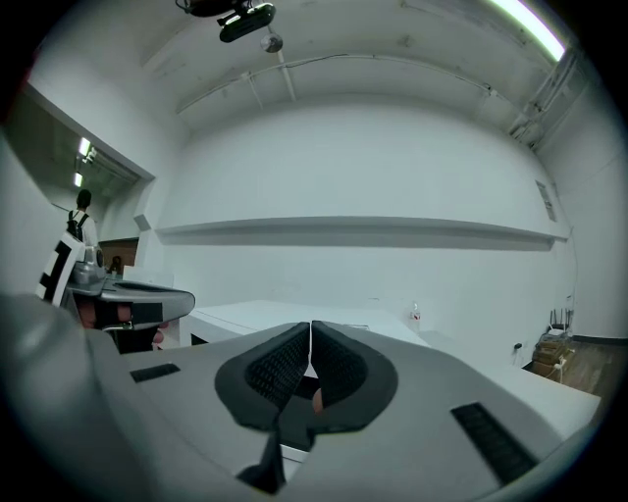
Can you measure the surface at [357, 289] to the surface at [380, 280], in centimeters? 15.7 centimeters
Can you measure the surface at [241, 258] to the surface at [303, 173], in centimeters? 79.4 centimeters
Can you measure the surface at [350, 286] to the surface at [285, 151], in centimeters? 115.0 centimeters
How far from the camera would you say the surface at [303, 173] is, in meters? 0.989 meters
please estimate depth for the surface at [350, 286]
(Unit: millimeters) 917 millimeters
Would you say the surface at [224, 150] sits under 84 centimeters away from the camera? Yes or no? No
